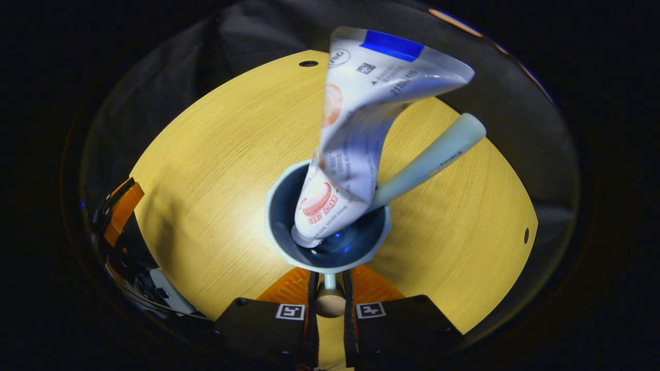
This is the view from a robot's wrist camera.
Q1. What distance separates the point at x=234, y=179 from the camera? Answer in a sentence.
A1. The distance from the camera to the point at x=234, y=179 is 221 mm.

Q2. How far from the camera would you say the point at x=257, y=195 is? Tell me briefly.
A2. The scene depth at the point at x=257, y=195 is 214 mm.

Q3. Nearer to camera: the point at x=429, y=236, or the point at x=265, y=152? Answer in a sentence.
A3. Of the point at x=429, y=236 and the point at x=265, y=152, the shallower in depth is the point at x=429, y=236.

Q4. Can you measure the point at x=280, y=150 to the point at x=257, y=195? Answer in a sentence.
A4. The estimated distance from the point at x=257, y=195 to the point at x=280, y=150 is 84 mm.

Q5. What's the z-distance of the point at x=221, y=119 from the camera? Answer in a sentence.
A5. The camera sees the point at x=221, y=119 at a depth of 262 mm.

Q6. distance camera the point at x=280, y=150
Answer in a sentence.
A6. Looking through the camera, the point at x=280, y=150 is about 237 mm away.

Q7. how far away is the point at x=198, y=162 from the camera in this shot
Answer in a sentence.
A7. The camera is separated from the point at x=198, y=162 by 230 mm.

